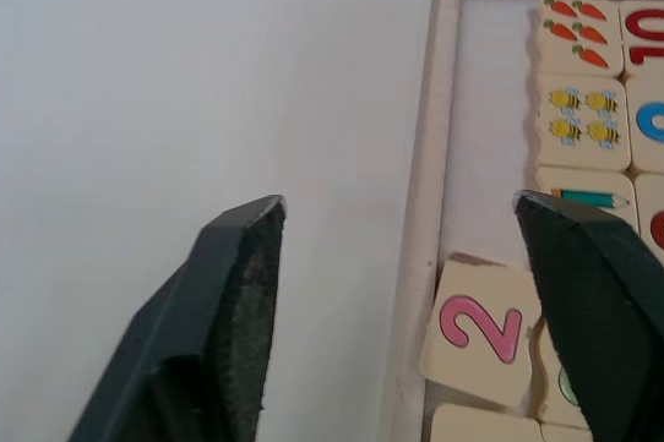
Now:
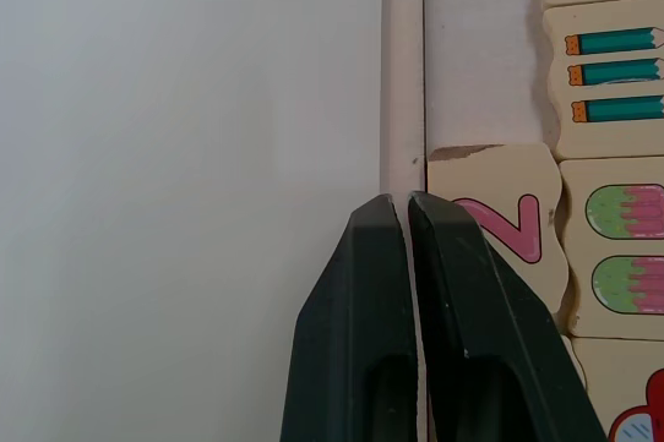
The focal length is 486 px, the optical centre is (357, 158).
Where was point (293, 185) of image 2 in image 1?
[327, 267]
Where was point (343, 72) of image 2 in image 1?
[379, 185]
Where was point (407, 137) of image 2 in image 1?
[425, 244]
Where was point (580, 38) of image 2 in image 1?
[562, 192]
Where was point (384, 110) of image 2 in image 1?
[408, 220]
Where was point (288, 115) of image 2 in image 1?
[330, 211]
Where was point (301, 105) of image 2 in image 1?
[342, 205]
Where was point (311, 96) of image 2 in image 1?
[351, 199]
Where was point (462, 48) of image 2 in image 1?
[474, 183]
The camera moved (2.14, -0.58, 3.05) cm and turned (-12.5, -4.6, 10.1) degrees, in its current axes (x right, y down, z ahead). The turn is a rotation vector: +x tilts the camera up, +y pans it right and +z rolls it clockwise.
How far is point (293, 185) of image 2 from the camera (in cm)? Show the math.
Same point in image 1: (327, 267)
Lens distortion: small
Without the rotation = (327, 267) rotated by (12.5, 4.6, -10.1) degrees = (376, 160)
Shift in x = 376 − 293 = 83 px
Pixels from centre = 376 − 357 = 19 px
Depth = (focal length × move right − pixels from centre × move ahead) / shift = (486 × 2.14 − 19 × 3.05) / 83 = (1040.04 − 57.95) / 83 = 982.09 / 83 = 11.8 cm
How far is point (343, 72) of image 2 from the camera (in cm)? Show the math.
Same point in image 1: (379, 185)
Lens distortion: small
Without the rotation = (379, 185) rotated by (12.5, 4.6, -10.1) degrees = (414, 71)
Shift in x = 414 − 343 = 71 px
Pixels from centre = 414 − 357 = 57 px
Depth = (focal length × move right − pixels from centre × move ahead) / shift = (486 × 2.14 − 57 × 3.05) / 71 = (1040.04 − 173.85) / 71 = 866.19 / 71 = 12.2 cm
